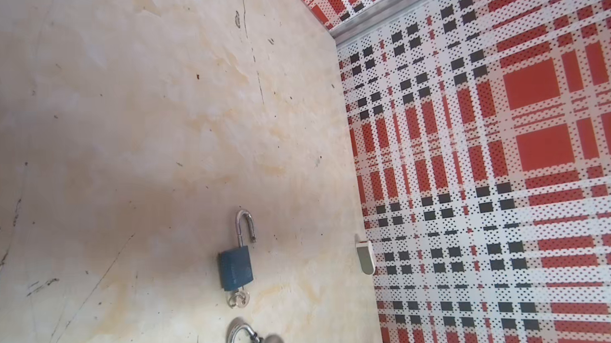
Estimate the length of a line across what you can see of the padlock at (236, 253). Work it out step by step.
True size ≈ 7.8 cm
Opposite edges: (233, 290), (240, 210)
Size in the image = √((240 - 233)² + (290 - 210)²) = 80 px
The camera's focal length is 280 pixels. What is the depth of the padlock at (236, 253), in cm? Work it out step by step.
Depth = focal length · true size / size in the image = 280 · 7.8 / 80 = 27.3 cm
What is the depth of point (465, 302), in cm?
59.9
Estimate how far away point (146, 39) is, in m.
0.245
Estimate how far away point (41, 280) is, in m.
0.163
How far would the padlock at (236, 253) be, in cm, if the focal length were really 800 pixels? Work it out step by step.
Depth = focal length · true size / size in the image = 800 · 7.8 / 80 = 78.0 cm
